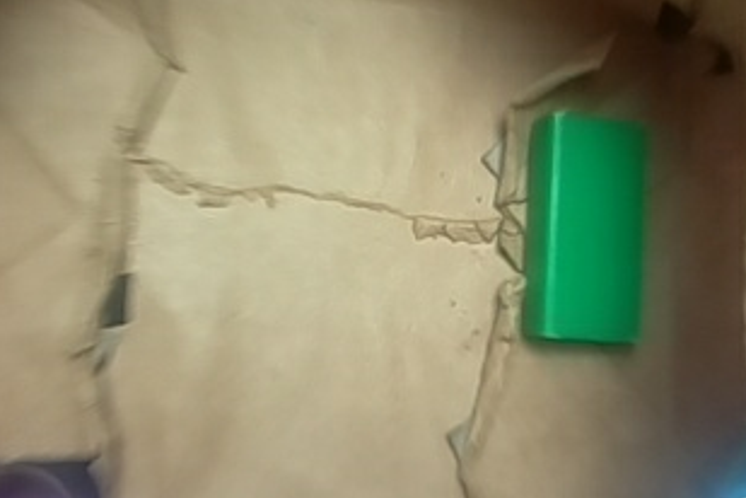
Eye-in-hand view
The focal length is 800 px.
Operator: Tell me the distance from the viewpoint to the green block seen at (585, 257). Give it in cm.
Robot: It's roughly 21.5 cm from the lens.
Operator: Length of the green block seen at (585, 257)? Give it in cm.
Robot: I'd guess 6.1 cm.
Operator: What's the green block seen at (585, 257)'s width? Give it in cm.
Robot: It measures about 3.2 cm.
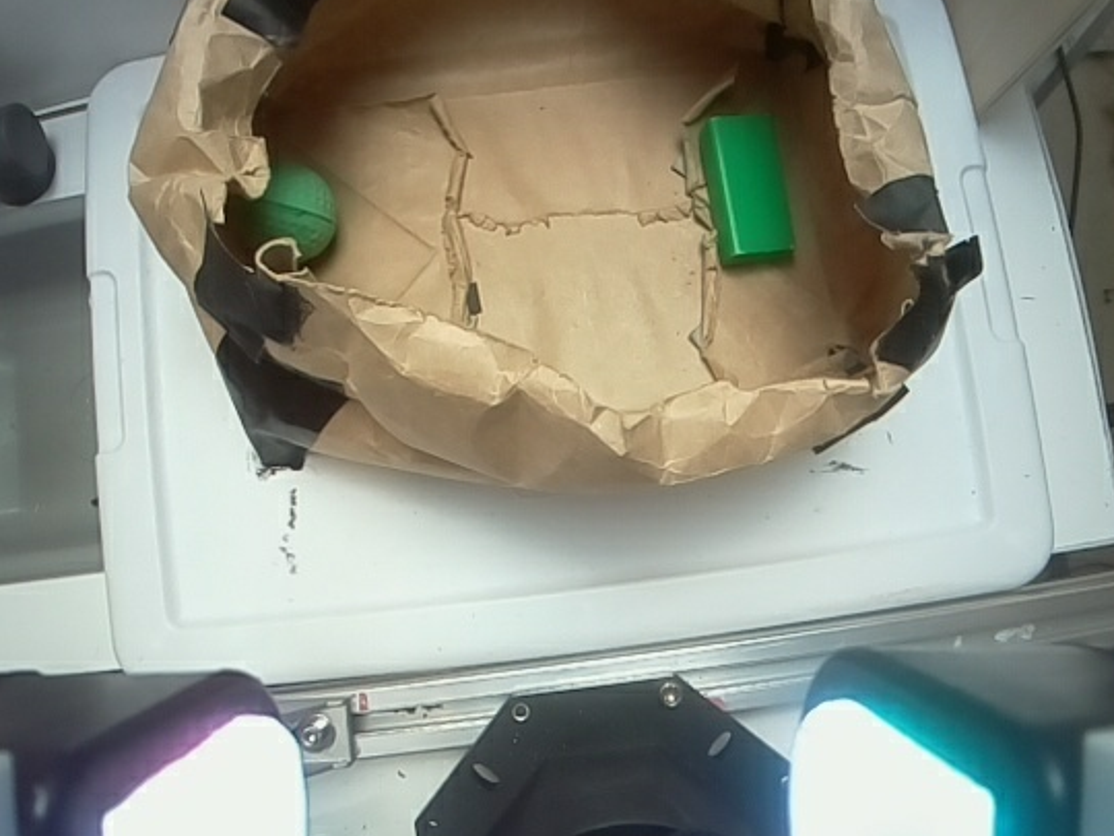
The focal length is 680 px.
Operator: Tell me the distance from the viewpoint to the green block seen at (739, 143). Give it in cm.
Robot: It's roughly 28.4 cm from the lens.
